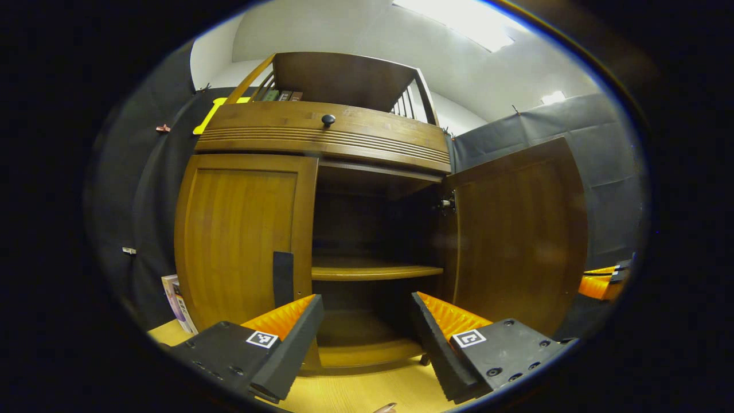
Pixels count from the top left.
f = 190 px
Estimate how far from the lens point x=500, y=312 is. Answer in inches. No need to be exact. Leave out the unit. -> 7
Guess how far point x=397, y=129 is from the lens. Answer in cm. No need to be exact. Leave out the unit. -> 36
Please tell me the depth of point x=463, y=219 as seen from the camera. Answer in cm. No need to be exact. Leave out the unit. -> 32
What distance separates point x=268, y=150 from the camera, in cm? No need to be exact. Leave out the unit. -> 28
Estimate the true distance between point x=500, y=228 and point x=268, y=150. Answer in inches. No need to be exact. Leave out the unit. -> 17
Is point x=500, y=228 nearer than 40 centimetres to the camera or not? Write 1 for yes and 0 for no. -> 1
